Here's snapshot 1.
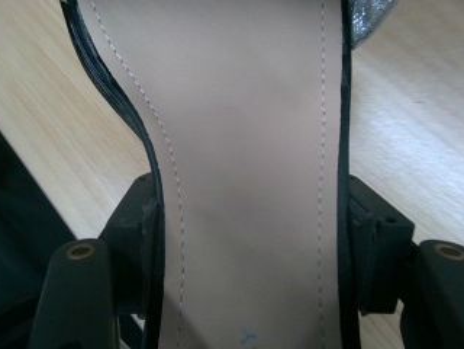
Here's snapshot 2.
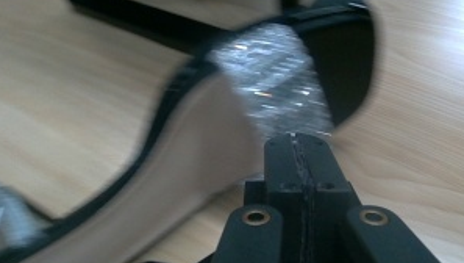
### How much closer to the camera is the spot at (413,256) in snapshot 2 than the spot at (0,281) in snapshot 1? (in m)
0.145 metres

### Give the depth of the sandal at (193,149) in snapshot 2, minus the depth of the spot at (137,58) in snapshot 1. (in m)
0.082 metres

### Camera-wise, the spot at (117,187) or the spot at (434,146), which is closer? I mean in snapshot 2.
The spot at (117,187)

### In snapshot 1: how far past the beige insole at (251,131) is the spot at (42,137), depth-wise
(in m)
0.114 metres

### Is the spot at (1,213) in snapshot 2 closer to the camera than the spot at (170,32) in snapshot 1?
No

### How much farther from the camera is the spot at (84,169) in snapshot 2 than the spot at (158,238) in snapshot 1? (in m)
0.155 metres

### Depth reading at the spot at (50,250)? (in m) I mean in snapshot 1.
0.191 metres

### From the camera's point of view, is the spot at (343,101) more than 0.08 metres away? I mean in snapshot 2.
Yes

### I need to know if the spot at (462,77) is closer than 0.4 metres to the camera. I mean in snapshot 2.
Yes

